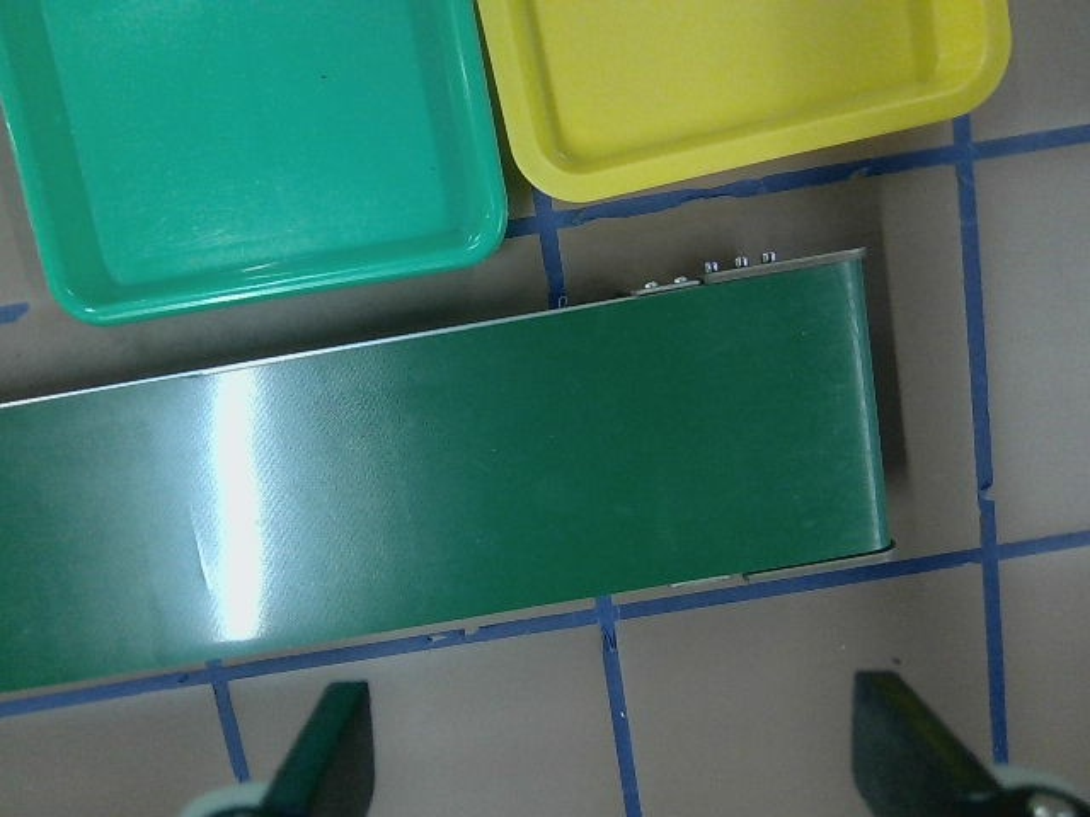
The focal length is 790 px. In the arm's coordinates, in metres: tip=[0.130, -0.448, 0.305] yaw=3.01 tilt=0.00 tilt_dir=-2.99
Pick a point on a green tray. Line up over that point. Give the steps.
Green tray: at (240, 148)
Going straight down, the gripper lands at: (572, 471)
Gap right in the picture: about -0.176 m
Gap up in the picture: about 0.174 m
Picture right, in the arm's axes = (cos(yaw), sin(yaw)) = (cos(3.01), sin(3.01)) = (-0.991, 0.131)
Picture up, in the arm's axes = (-sin(yaw), cos(yaw)) = (-0.131, -0.991)
Move = gap right * picture right + gap up * picture up = -0.176 * (-0.991, 0.131) + 0.174 * (-0.131, -0.991) = (0.152, -0.195) m
Target = tip + move = (0.130, -0.448) + (0.152, -0.195) = (0.282, -0.643) m
Length of the move = sqrt(0.152^2 + (-0.195)^2) = 0.247 m
Already lined up (within 0.02 m)? 0.247 >= 0.02, so no
